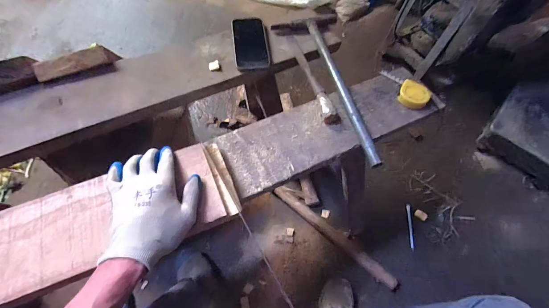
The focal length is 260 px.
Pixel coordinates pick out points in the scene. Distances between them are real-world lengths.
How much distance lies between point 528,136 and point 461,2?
1.833 ft

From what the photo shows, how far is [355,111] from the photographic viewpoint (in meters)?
0.50

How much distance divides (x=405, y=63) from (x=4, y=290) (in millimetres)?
1390

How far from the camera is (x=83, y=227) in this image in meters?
0.37

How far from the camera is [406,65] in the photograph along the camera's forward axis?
118.3cm

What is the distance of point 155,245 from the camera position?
315 mm

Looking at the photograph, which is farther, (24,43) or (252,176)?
(24,43)

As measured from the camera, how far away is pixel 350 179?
893 mm

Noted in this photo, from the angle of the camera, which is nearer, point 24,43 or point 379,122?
point 379,122

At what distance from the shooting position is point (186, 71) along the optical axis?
552 millimetres

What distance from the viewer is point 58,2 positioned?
1462 millimetres

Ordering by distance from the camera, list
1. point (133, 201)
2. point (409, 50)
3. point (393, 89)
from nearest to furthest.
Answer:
point (133, 201) → point (393, 89) → point (409, 50)

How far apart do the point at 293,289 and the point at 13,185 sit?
1024mm

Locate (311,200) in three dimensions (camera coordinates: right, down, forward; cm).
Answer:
(12.6, 16.1, 89.6)

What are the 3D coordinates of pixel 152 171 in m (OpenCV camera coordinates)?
(-0.176, 0.025, 0.377)

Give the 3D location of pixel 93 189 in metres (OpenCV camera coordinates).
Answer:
(-0.270, 0.053, 0.390)

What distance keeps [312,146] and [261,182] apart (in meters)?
0.12

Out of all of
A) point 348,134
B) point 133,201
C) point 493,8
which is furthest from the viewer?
point 493,8

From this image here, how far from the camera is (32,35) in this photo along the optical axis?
50.34 inches

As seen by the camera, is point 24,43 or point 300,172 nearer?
point 300,172

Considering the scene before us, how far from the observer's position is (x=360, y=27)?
4.248 feet

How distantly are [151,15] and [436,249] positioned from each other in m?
1.73

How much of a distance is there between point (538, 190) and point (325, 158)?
3.135 ft
